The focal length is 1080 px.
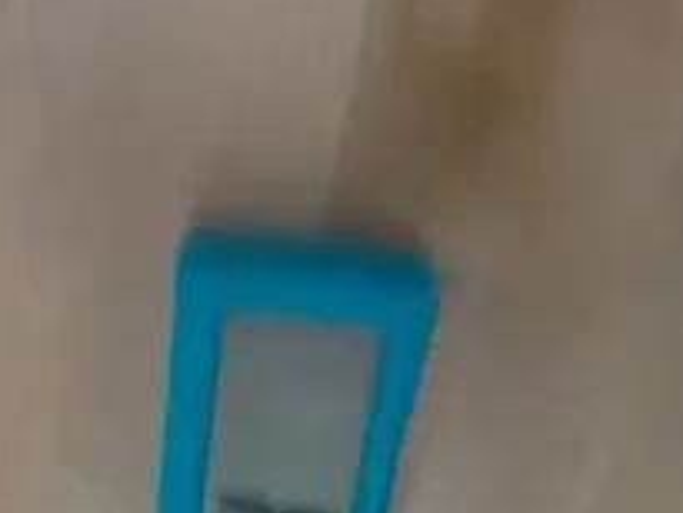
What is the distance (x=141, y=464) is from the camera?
163mm

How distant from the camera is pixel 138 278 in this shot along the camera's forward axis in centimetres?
15.5

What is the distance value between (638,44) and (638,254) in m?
0.028

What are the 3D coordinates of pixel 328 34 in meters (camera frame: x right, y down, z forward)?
(-0.002, -0.028, 0.146)

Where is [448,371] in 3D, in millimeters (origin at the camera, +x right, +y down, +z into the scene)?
(15, 17, 160)

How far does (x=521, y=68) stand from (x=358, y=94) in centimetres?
2.1

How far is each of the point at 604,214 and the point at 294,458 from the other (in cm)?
5.6

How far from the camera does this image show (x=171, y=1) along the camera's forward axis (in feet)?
0.471

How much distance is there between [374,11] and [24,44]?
0.046 m

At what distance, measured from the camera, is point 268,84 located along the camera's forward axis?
14.7cm

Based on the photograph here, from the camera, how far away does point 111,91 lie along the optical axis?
147 millimetres

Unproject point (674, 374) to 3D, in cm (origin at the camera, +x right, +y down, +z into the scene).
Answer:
(4.7, 1.8, 16.1)

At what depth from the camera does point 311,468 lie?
0.530 feet

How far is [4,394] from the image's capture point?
0.160 metres

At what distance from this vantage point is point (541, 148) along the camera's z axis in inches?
5.94

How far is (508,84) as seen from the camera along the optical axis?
5.84 inches

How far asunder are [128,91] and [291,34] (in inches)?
0.91

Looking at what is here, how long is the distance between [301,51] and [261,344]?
41 millimetres
